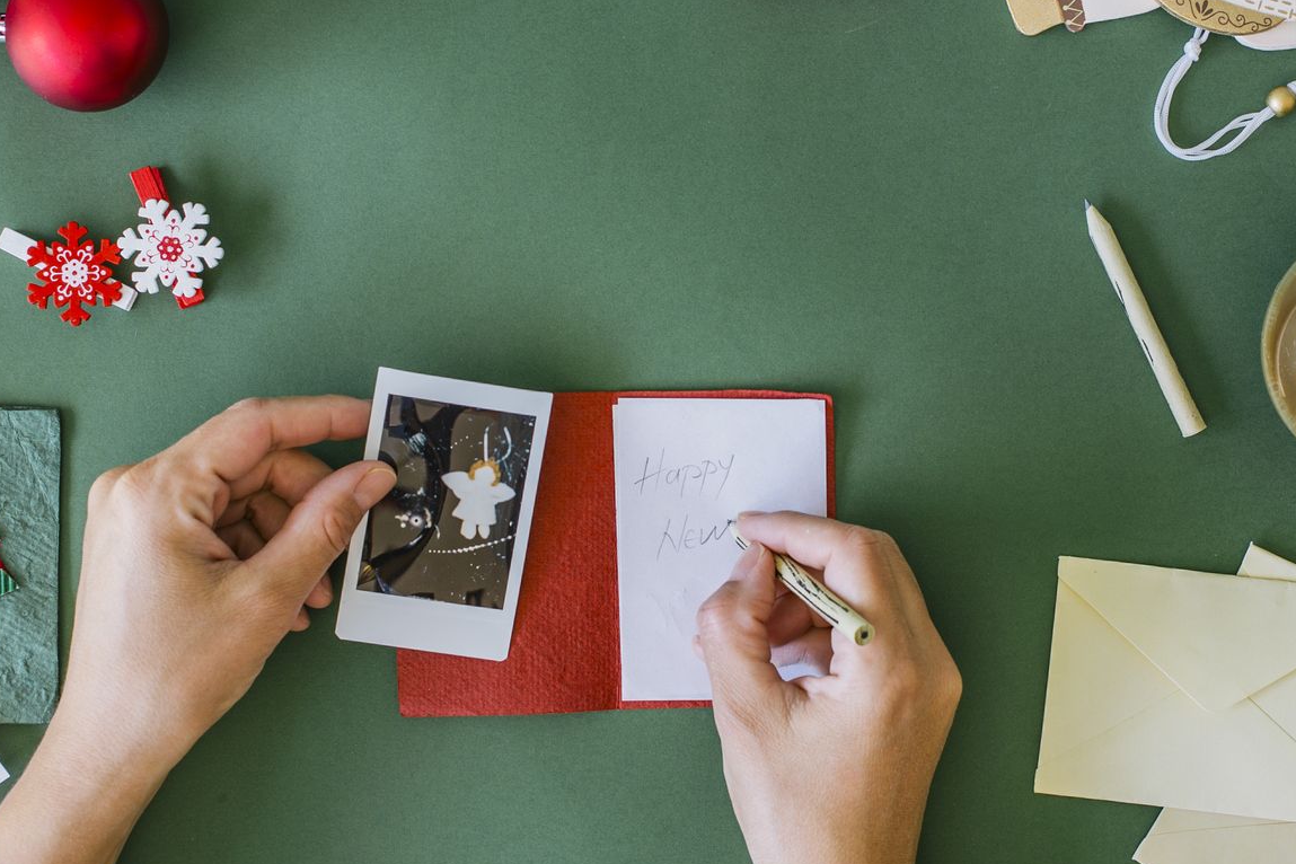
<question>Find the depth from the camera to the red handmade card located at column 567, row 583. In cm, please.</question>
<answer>49.2 centimetres</answer>
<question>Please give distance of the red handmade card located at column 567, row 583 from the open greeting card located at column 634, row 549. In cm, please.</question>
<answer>2.5 centimetres</answer>
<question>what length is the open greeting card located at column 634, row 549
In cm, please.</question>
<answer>15.4 centimetres</answer>
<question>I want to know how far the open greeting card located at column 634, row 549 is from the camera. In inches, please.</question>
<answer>19.3 inches</answer>
